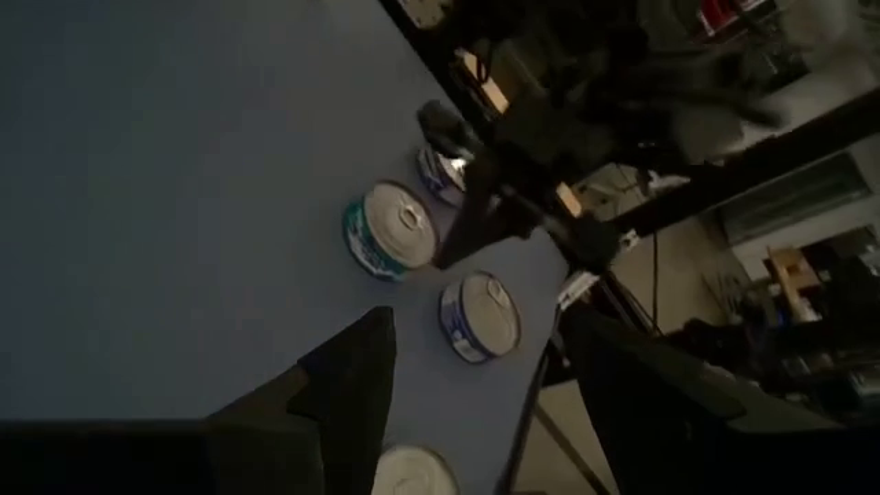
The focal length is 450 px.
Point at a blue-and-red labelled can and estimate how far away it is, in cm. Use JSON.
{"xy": [477, 308], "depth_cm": 41.5}
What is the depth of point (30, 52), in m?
0.26
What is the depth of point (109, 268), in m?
0.24
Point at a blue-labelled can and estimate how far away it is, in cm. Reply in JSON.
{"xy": [442, 171], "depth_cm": 48.3}
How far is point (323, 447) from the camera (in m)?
0.06
